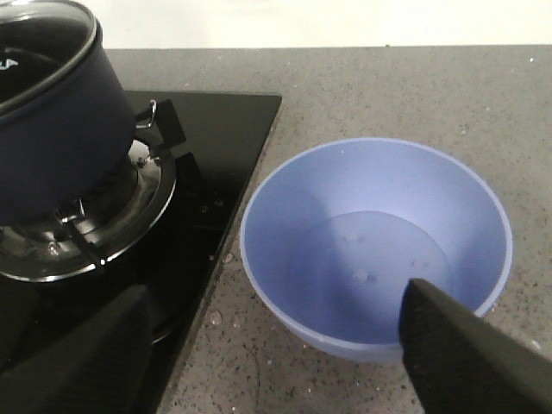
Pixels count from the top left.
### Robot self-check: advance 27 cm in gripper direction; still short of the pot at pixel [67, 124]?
Nope

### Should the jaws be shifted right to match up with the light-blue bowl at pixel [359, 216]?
Yep

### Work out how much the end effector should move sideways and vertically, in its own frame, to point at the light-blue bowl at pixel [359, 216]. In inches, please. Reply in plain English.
The in-plane displacement from the gripper axis to the light-blue bowl at pixel [359, 216] amounts to 2.4 in right and 2.1 in down.

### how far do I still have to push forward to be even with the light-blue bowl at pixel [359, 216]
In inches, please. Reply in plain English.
Measured along the approach axis, the fingertips are short of the light-blue bowl at pixel [359, 216] by 7.5 in.

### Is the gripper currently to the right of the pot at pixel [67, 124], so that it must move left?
Yep

